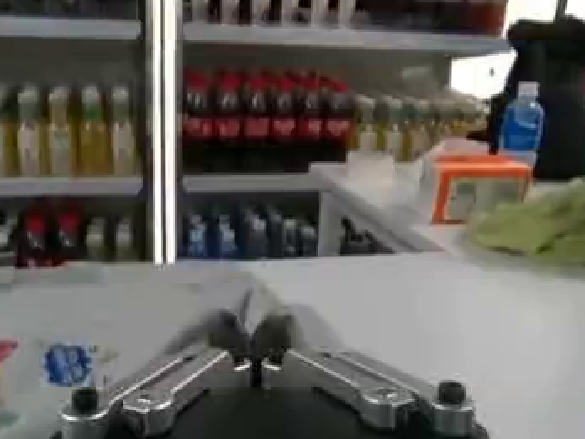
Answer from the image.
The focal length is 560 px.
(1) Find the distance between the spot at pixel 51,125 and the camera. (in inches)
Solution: 49.4 inches
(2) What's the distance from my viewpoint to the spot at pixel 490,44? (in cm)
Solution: 151.3 centimetres
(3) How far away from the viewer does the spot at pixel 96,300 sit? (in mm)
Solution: 515 millimetres
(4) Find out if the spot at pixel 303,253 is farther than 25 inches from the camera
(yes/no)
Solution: yes
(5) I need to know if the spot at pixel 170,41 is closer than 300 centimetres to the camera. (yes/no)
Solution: yes
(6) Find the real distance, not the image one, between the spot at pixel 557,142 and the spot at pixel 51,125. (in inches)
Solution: 44.3 inches
